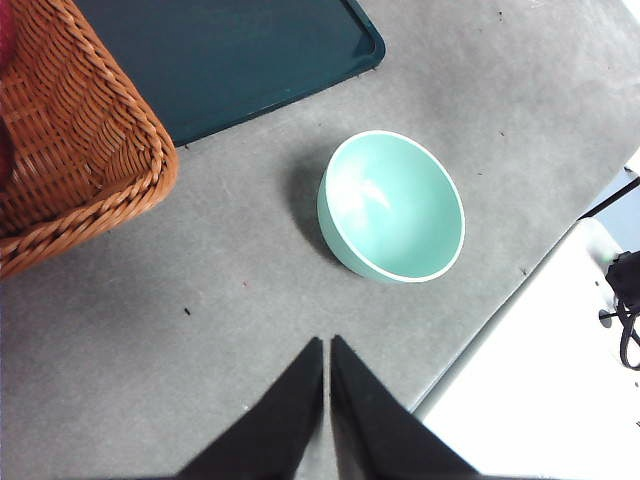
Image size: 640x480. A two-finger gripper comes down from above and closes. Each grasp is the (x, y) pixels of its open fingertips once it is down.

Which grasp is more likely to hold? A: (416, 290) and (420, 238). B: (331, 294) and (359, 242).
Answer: B

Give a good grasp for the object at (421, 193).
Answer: [[319, 143], [353, 179]]

